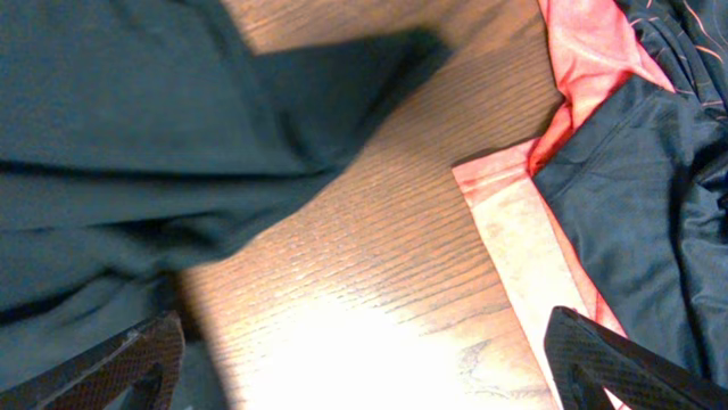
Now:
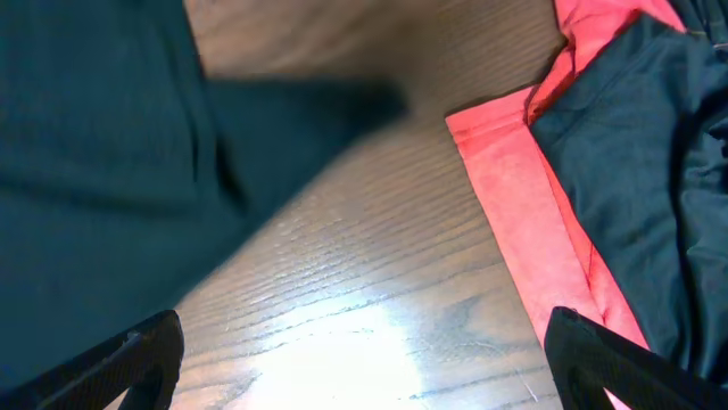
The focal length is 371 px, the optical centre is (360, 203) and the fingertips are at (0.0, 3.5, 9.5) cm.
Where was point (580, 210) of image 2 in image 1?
[584, 257]
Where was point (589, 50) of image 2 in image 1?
[586, 107]
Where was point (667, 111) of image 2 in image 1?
[662, 163]
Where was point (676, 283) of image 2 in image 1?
[683, 330]
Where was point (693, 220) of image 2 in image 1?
[695, 268]
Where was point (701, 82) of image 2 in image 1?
[693, 137]
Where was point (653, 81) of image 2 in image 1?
[647, 136]
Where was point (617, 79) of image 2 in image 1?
[613, 133]
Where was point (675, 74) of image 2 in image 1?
[667, 130]
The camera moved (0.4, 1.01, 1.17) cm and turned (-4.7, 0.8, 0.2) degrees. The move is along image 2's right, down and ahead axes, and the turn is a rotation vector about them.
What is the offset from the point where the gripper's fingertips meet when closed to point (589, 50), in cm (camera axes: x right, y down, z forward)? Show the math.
Match in image 1: (586, 107)
Lens distortion: small
With the camera's turn undone = (586, 107) rotated by (4.7, -0.8, -0.2) degrees = (584, 74)
Shift in y = 74 - 50 = 24 px
Pixels from centre = 74 - 203 = -129 px
Depth = (focal length * move down - pixels from centre * move ahead) / shift = (371 * 1.01 - (-129) * 1.17) / 24 = (374.71 - (-150.93)) / 24 = 525.64 / 24 = 21.9 cm
Right of the camera: about 13.7 cm
Down from the camera: about -9.1 cm
From the fingertips = (right, down, depth) - fingertips = (13.7, -9.1, 21.9) - (0.0, 3.5, 9.5) = (13.7, -12.6, 12.4) cm
Would the fingertips close on that exact spot? no
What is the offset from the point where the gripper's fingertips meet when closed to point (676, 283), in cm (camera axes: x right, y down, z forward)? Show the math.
Match in image 1: (683, 330)
Lens distortion: small
With the camera's turn undone = (683, 330) rotated by (4.7, -0.8, -0.2) degrees = (667, 295)
Shift in y = 295 - 283 = 12 px
Pixels from centre = 295 - 203 = 92 px
Depth = (focal length * move down - pixels from centre * move ahead) / shift = (371 * 1.01 - 92 * 1.17) / 12 = (374.71 - 107.64) / 12 = 267.07 / 12 = 22.3 cm
Right of the camera: about 19.3 cm
Down from the camera: about 4.8 cm
From the fingertips = (right, down, depth) - fingertips = (19.3, 4.8, 22.3) - (0.0, 3.5, 9.5) = (19.3, 1.3, 12.8) cm
Would the fingertips close on that exact spot? no
